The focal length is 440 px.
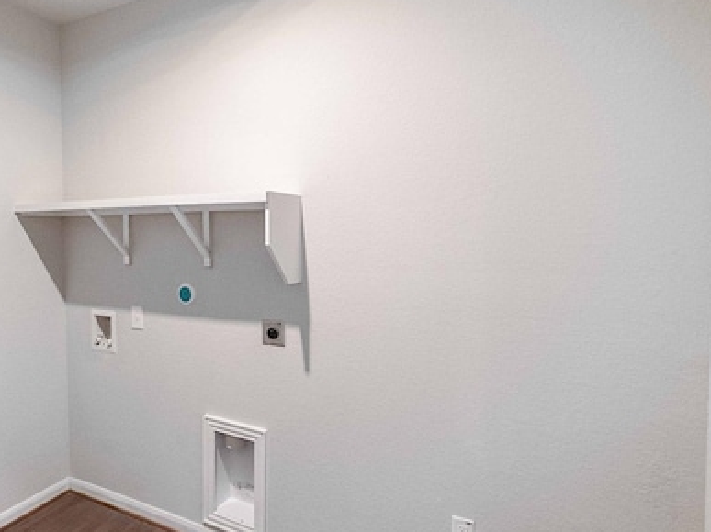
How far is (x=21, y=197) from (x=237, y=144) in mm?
1234

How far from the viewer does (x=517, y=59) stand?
154 cm

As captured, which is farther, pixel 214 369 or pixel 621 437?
pixel 214 369

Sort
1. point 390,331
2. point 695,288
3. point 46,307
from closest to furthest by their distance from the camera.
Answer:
point 695,288 → point 390,331 → point 46,307

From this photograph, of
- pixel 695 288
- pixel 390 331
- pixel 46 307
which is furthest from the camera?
pixel 46 307

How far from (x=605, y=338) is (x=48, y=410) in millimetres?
2580

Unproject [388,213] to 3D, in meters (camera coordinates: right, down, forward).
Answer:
(0.10, -0.20, 1.70)

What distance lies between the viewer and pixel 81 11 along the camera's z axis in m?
2.03

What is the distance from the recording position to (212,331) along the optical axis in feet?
6.47

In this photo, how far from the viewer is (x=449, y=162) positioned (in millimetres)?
1623

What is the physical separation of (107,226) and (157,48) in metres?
0.94

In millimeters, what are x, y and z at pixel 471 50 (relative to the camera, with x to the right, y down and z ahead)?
(372, -743, 1582)

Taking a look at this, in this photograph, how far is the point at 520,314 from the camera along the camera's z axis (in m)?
1.59

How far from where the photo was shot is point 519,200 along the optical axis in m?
1.57

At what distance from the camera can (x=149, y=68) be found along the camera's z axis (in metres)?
1.98

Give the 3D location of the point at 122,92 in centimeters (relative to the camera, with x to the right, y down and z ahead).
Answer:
(-121, -90, 203)

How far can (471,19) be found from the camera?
1573 millimetres

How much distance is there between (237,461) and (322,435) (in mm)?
549

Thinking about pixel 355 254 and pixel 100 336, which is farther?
pixel 100 336

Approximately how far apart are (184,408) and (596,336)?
1701mm

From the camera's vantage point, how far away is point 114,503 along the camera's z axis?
2.20 meters

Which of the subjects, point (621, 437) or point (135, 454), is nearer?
point (621, 437)

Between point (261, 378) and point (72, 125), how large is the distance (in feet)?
5.73
